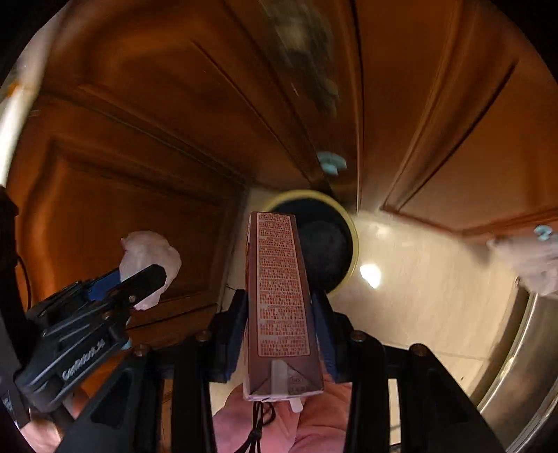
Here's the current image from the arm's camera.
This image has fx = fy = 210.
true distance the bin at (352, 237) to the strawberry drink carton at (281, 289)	11.8 inches
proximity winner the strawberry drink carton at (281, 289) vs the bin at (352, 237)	the strawberry drink carton
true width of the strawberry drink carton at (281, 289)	1.4 inches
